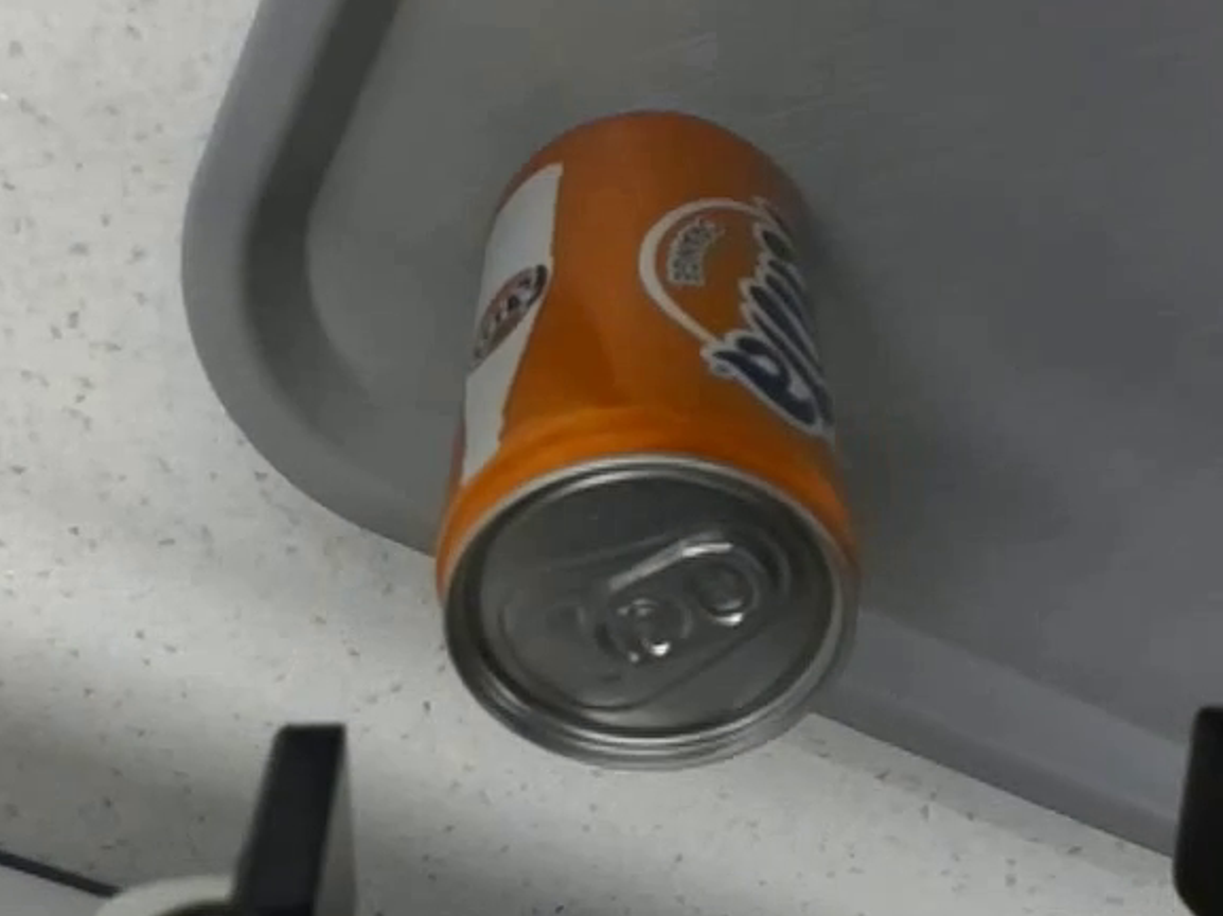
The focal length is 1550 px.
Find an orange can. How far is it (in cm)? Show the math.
Pixel: (645, 550)
Endpoints: (455, 469), (830, 413)
Apparent size = √((830 - 455)² + (469 - 413)²) = 379 px
Physical size ≈ 5.1 cm
Depth = focal length × physical size / apparent size = 1550 × 5.1 / 379 = 20.9 cm
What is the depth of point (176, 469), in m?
0.32
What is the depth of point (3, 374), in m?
0.31
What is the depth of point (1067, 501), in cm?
31.1
